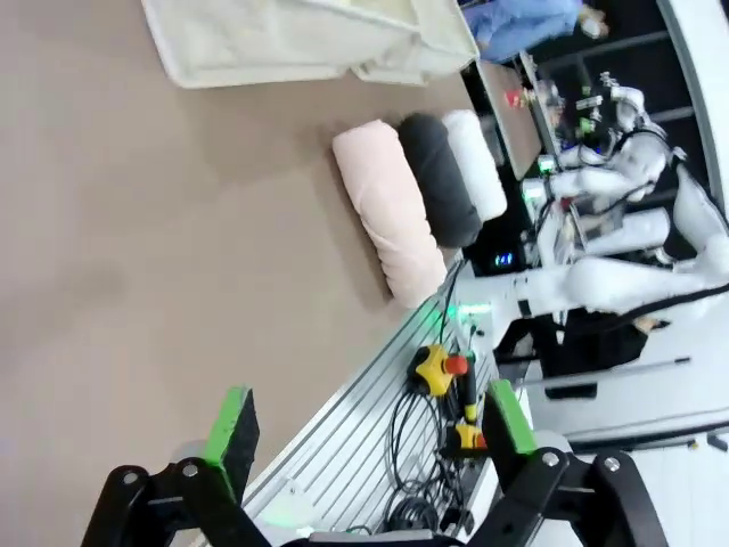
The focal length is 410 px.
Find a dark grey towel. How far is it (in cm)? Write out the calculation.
Location: (451, 213)
Endpoints: (414, 114), (464, 247)
Size in pixels = sqrt((464 - 414)^2 + (247 - 114)^2) = 142 px
Physical size: about 21.3 cm
Distance = focal length * physical size / size in pixels = 410 * 21.3 / 142 = 61.5 cm
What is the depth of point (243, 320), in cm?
33.0
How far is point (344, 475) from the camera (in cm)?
59.6
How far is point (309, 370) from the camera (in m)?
0.381
